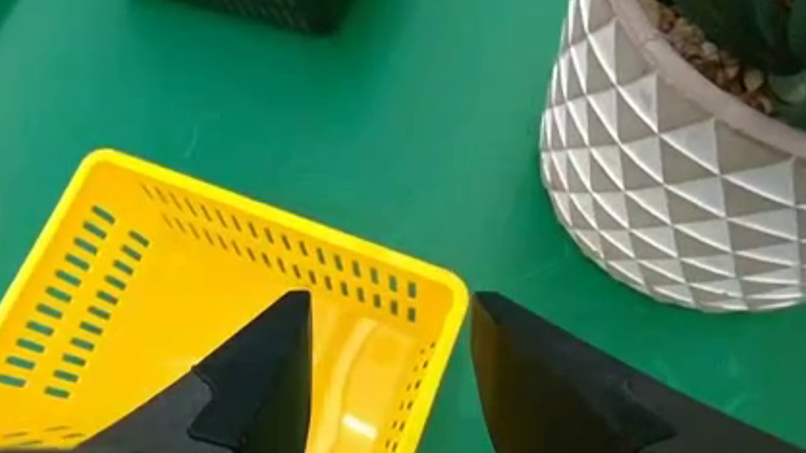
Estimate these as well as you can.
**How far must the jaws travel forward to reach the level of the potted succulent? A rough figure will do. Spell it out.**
four centimetres

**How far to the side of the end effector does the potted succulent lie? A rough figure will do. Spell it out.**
eight centimetres to the right

